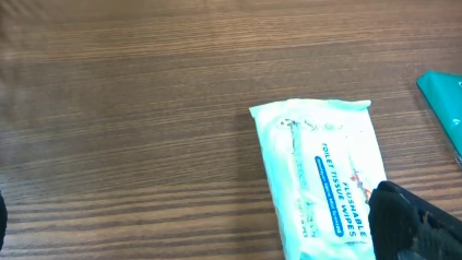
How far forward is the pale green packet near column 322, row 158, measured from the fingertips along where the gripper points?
0.103 metres
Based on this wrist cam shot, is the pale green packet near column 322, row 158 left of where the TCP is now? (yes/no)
no
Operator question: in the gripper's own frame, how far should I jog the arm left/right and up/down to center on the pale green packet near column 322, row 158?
right by 0.083 metres; down by 0.069 metres
